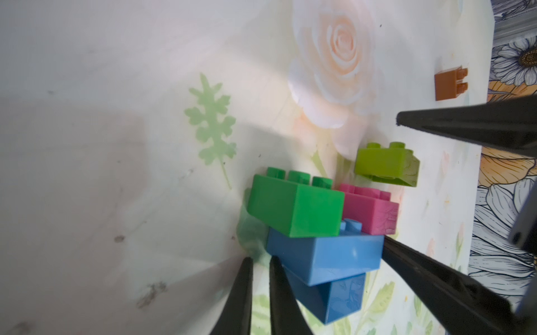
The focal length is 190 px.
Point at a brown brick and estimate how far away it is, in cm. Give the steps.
Pixel: (449, 85)
Endpoints: (449, 70), (453, 98)
Span in the image = sqrt((453 - 449)^2 + (98 - 70)^2) = 28 px
Actual span ≈ 3.4 cm
Depth = focal length * actual span / span in the image = 190 * 3.4 / 28 = 23.1 cm
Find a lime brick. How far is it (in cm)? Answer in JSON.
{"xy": [383, 163], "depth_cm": 13.3}
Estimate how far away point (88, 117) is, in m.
0.062
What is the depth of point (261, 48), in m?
0.096
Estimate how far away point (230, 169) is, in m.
0.091
